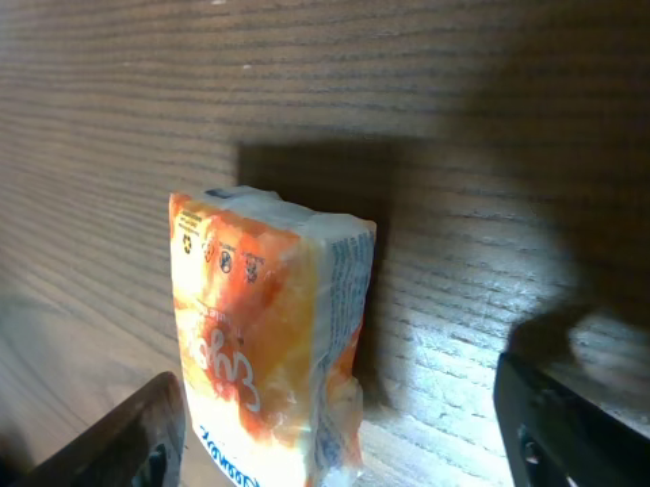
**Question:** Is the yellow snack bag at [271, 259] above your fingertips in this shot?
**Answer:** yes

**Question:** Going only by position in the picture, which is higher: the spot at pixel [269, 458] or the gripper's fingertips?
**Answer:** the gripper's fingertips

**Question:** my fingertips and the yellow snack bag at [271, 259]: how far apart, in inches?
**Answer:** 1.4

